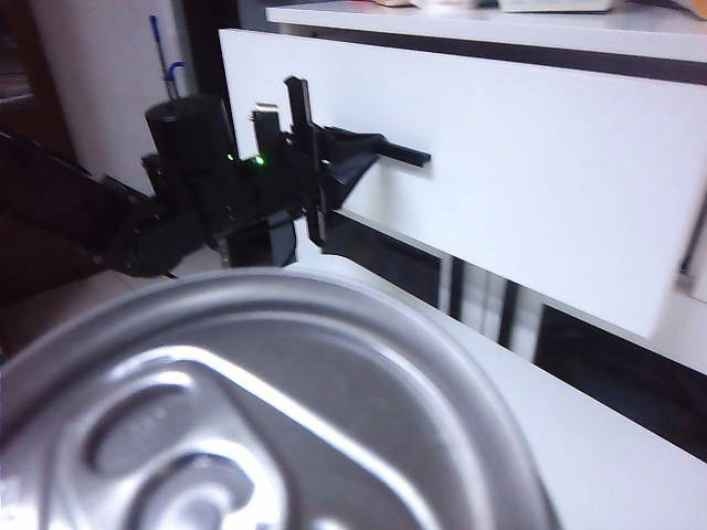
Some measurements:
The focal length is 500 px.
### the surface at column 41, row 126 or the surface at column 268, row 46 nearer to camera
The surface at column 268, row 46 is in front.

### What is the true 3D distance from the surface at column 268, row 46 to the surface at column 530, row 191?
Looks like 0.378 m.

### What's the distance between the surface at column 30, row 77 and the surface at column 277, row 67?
Straight line: 1.677 m.

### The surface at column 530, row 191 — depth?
Estimated at 0.424 m.

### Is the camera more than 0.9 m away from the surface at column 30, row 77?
Yes.

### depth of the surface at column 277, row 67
I'd say 0.618 m.

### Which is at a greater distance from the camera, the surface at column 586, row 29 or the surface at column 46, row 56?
The surface at column 46, row 56 sits farther back.

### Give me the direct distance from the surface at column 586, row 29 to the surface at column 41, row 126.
2.053 m

